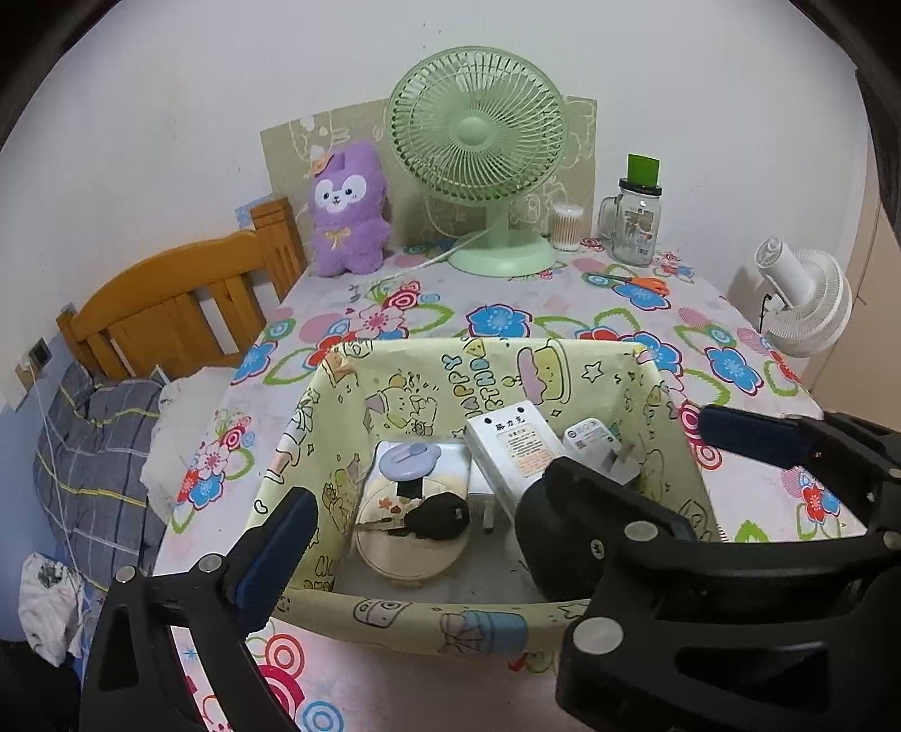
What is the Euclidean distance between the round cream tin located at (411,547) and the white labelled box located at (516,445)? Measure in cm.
about 8.8 centimeters
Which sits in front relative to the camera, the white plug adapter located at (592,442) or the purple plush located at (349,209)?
the white plug adapter
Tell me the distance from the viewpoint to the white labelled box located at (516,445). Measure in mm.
about 189 millimeters
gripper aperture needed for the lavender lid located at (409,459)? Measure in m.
about 0.042 meters
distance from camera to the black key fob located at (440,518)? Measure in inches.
about 7.9 inches
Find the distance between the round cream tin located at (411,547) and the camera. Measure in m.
about 0.195 meters
